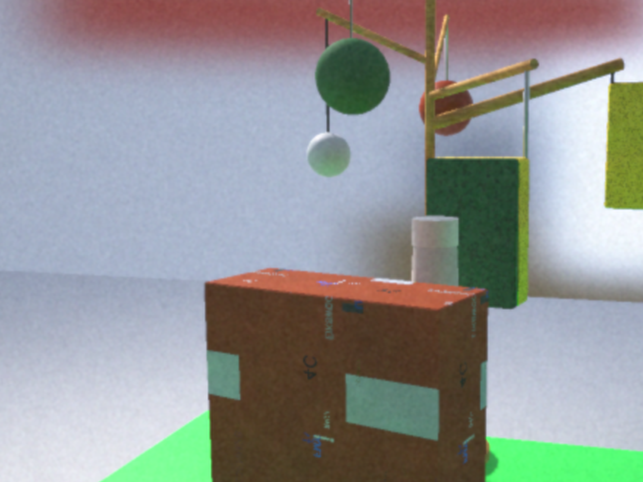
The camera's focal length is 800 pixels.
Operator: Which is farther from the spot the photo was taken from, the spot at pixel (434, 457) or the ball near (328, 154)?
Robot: the ball near (328, 154)
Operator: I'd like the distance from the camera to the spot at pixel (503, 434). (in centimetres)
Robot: approx. 259.2 centimeters
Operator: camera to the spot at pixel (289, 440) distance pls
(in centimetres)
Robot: approx. 44.4 centimeters
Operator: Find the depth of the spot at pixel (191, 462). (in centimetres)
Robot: approx. 71.5 centimeters
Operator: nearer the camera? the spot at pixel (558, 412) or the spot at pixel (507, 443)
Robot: the spot at pixel (507, 443)
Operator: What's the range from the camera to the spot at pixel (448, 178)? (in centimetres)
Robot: approx. 55.3 centimeters
